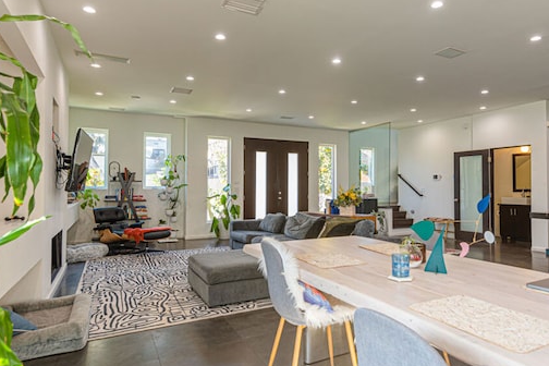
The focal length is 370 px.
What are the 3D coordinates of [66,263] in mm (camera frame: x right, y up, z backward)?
(-3202, -1238, -6027)

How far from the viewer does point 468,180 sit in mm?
8165

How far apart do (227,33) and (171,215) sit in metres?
5.47

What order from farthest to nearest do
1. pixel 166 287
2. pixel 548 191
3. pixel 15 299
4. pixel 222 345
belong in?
pixel 548 191, pixel 166 287, pixel 15 299, pixel 222 345

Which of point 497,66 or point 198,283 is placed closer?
point 198,283

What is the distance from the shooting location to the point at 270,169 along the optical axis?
31.6ft

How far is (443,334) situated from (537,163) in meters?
7.33

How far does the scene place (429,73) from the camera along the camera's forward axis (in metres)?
5.23

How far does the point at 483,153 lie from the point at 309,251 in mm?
6909

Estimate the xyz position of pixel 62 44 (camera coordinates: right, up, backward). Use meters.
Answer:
(-2.47, 1.63, -4.51)

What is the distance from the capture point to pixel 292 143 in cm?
992

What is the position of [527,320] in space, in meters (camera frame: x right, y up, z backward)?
(0.79, -0.43, -1.12)

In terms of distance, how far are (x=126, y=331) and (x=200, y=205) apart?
574cm

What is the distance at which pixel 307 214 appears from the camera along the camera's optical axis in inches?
259

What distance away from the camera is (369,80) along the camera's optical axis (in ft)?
18.5

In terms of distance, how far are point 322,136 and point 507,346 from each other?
9566 millimetres

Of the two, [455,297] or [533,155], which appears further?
[533,155]

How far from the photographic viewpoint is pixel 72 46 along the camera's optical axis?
457 centimetres

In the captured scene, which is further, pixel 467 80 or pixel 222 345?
pixel 467 80

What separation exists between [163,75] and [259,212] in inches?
187

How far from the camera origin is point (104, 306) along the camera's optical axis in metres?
3.90

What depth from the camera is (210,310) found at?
12.0ft

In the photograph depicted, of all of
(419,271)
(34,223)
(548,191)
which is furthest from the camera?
(548,191)
